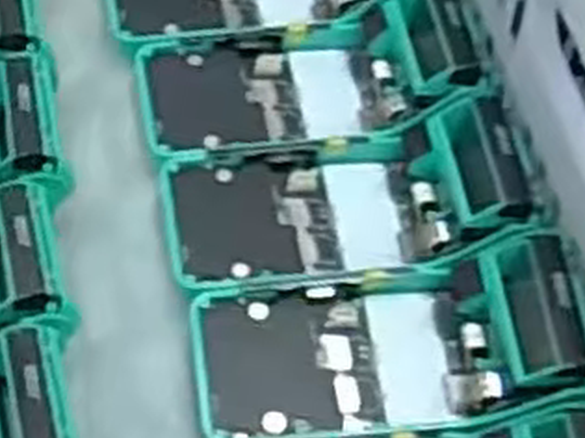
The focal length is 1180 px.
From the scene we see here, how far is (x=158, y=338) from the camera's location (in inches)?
21.29

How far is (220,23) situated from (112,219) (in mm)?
124

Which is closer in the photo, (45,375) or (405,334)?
(45,375)

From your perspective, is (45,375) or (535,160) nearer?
(45,375)

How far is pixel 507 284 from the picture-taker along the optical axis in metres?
0.538

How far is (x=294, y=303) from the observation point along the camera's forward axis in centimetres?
53.9

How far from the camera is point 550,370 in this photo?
0.498 m

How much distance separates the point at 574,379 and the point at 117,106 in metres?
0.270

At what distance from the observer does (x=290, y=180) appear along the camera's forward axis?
580mm

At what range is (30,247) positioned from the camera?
52.6 cm

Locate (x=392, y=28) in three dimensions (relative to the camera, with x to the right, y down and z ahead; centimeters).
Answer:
(5.1, -9.7, 60.5)

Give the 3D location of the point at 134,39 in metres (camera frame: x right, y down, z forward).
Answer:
(-0.082, -0.093, 0.609)

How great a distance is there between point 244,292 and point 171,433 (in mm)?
72

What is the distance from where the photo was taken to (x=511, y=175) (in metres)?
0.549

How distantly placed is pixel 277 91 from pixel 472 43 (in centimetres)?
10.3

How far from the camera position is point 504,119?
558 mm

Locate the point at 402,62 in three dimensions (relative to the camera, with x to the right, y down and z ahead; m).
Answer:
(0.055, -0.079, 0.601)

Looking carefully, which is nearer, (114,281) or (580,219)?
(580,219)

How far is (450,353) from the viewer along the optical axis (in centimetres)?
54.3

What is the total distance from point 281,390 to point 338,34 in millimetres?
202
